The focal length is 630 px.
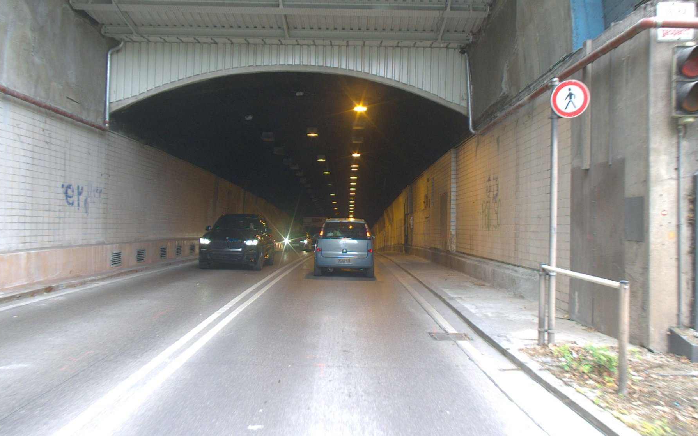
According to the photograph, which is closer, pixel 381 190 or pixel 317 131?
pixel 317 131

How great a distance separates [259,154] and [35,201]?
63.1 ft

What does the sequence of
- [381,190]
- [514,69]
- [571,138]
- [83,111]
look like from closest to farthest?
[571,138] < [514,69] < [83,111] < [381,190]

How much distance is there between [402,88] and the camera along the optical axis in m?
16.8

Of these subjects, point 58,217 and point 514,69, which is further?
point 58,217

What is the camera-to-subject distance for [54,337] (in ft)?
25.8

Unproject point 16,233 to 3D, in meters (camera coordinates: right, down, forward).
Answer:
(-6.55, 0.29, 12.44)

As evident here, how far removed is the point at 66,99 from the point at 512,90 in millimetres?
10075

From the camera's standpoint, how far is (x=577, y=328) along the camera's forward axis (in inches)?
336

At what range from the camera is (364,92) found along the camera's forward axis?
18.6 meters

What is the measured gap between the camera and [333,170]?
42.6 m

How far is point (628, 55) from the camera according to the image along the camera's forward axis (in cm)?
789

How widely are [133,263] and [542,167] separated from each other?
11.6 metres

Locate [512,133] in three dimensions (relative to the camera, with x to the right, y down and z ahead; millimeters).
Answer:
(3457, -1703, 13296)

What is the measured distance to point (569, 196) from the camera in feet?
32.6

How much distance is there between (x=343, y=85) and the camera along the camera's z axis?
715 inches

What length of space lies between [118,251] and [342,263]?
19.2 ft

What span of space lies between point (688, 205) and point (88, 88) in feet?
44.9

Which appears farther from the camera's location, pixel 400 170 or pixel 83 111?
pixel 400 170

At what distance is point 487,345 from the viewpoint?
7907 mm

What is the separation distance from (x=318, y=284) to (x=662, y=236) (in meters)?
9.08

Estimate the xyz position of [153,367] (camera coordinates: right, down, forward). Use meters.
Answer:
(-1.99, 1.45, 6.39)

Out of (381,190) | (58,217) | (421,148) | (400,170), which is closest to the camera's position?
(58,217)
